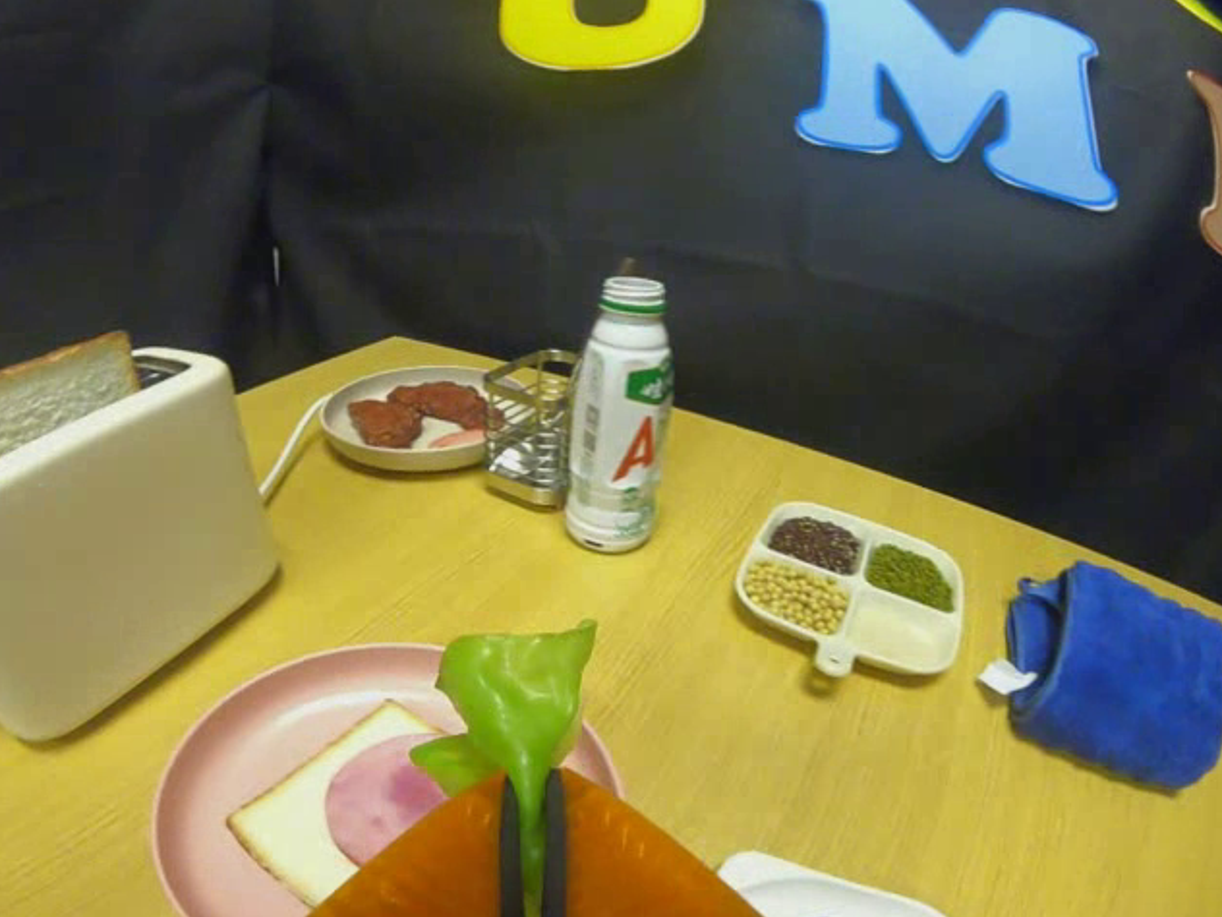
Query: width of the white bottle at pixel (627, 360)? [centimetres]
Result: Close to 6.1 cm.
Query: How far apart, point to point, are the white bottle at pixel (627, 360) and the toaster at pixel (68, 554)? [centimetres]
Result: I'd say 32.9 cm.
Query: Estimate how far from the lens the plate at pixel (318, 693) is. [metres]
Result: 0.314 m.
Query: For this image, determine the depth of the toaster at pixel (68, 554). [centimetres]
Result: Roughly 24.8 cm.
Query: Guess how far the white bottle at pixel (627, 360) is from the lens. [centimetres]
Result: Estimated at 36.0 cm.
